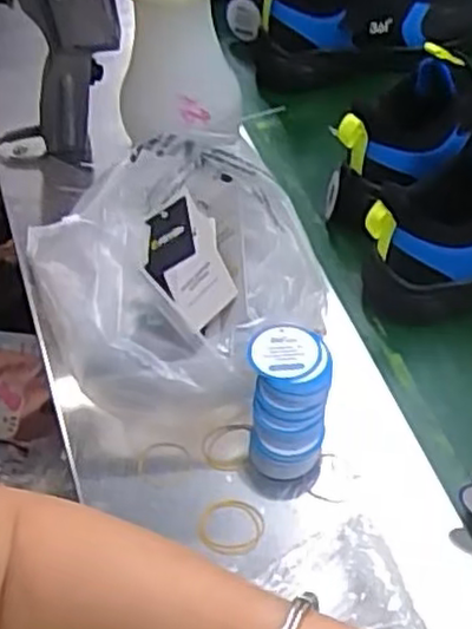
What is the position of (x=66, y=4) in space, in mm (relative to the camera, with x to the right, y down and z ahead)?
(-129, -238, 660)

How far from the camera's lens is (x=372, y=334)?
665mm

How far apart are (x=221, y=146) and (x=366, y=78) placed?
32.9 cm

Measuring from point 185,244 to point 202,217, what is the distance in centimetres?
2.6

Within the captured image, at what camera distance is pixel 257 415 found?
1.774 ft

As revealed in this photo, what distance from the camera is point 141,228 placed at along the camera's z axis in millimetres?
653

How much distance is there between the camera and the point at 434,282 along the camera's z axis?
0.651 metres

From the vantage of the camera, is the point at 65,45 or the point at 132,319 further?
the point at 65,45

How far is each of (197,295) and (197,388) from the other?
0.083 metres

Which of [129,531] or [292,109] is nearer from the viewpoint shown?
[129,531]

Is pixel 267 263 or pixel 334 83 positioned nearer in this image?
pixel 267 263

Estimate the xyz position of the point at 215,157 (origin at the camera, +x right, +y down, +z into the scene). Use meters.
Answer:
(-0.015, -0.117, 0.623)

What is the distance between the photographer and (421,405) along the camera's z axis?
61.7 centimetres

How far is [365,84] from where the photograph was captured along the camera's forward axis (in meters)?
0.893

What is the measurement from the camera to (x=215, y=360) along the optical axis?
0.557 metres

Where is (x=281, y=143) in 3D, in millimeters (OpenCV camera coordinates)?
(47, -174, 841)

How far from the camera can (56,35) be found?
2.245ft

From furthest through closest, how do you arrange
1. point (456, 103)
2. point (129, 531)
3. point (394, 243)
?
point (456, 103)
point (394, 243)
point (129, 531)

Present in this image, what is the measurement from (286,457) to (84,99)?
40.5 cm

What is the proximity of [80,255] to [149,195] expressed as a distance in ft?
0.330

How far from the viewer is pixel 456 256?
24.82 inches

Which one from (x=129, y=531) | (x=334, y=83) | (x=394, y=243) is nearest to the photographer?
(x=129, y=531)
